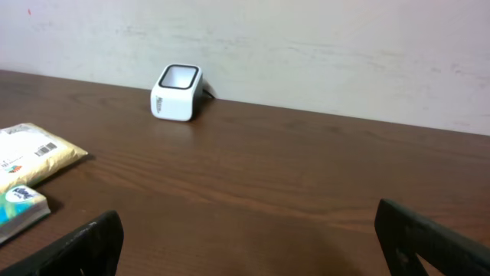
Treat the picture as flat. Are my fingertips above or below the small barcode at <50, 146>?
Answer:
In the picture, the fingertips are below the small barcode at <50, 146>.
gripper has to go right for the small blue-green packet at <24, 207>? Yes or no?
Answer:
No.
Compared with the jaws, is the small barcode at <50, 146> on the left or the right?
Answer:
Left, judging by the image.
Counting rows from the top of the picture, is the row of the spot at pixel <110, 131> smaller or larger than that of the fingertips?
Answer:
The row number is smaller for the spot at pixel <110, 131>.
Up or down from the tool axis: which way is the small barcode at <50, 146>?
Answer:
In gripper coordinates, pointing straight at the small barcode at <50, 146> requires the gripper to move down.
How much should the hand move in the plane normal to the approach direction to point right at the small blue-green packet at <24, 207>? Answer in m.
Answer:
Move the gripper 0.236 m left and 0.108 m down.
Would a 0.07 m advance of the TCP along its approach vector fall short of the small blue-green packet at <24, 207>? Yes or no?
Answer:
Yes.
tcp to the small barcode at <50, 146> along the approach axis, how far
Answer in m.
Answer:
Roughly 0.238 m ahead of the tips.
